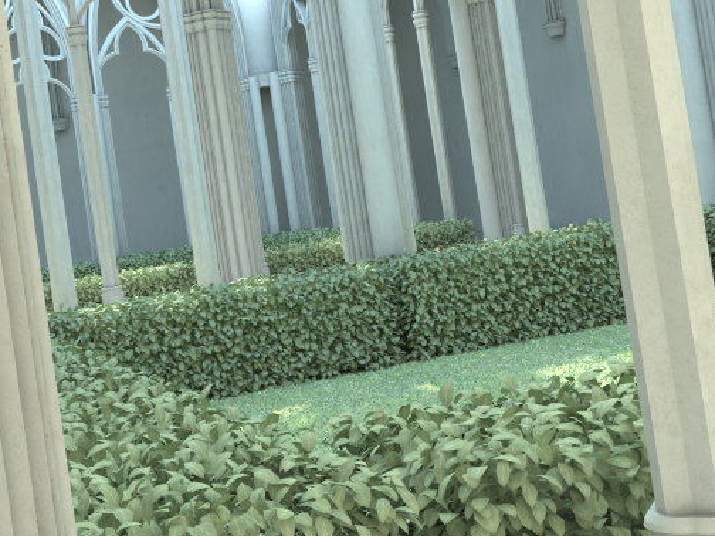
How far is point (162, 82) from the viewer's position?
2839 centimetres

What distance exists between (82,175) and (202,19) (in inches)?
346

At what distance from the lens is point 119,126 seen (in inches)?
1103

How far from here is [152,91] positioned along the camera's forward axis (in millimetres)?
28303

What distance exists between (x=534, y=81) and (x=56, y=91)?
10.5 meters

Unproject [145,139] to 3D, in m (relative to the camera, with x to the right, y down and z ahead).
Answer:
(-4.82, -2.91, 28.24)

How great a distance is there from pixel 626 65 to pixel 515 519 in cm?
108

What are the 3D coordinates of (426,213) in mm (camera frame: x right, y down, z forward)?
(1575, -1278, 29399)

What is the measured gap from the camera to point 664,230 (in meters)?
2.67

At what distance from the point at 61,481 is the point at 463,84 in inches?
603

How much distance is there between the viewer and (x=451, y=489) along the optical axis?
3.18 metres

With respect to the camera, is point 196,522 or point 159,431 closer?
point 196,522

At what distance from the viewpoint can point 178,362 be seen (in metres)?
9.90

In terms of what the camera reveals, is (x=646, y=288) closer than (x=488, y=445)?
Yes

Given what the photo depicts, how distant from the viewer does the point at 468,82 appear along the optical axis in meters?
17.1

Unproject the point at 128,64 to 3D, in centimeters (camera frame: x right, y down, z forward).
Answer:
(-521, -463, 2809)

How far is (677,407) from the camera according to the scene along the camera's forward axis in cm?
271

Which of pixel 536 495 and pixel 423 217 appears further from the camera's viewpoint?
pixel 423 217

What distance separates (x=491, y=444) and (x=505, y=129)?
46.4ft

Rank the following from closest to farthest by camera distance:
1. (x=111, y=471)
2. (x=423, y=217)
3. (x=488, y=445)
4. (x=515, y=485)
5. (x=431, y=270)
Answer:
(x=515, y=485)
(x=488, y=445)
(x=111, y=471)
(x=431, y=270)
(x=423, y=217)

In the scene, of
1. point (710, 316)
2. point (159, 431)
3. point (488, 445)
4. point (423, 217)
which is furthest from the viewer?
point (423, 217)

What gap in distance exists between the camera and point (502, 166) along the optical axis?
17102 millimetres

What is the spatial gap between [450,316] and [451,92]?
17.1m
